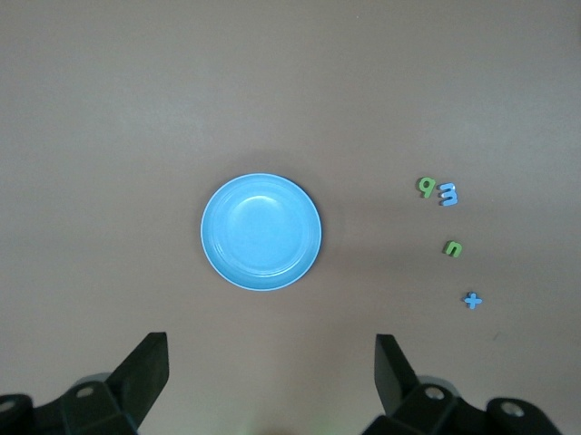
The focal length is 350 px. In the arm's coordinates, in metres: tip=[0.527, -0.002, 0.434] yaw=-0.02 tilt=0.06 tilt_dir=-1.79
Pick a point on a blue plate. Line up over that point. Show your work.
Blue plate: at (260, 222)
Where the gripper would land: (290, 220)
Gap right in the image ≈ -0.050 m
Gap up in the image ≈ -0.002 m
Image right, in the arm's axes = (cos(yaw), sin(yaw)) = (cos(-0.02), sin(-0.02)) = (1.000, -0.020)
Image up, in the arm's axes = (-sin(yaw), cos(yaw)) = (0.020, 1.000)
Move = gap right × image right + gap up × image up = -0.050 × (1.000, -0.020) + (-0.002) × (0.020, 1.000) = (-0.050, -0.001) m
Target = tip + move = (0.527, -0.002) + (-0.050, -0.001) = (0.477, -0.003) m
Length of the move = √((-0.050)² + (-0.001)²) = 0.050 m
Lined up already (within 0.02 m)? 0.050 ≥ 0.02, so no
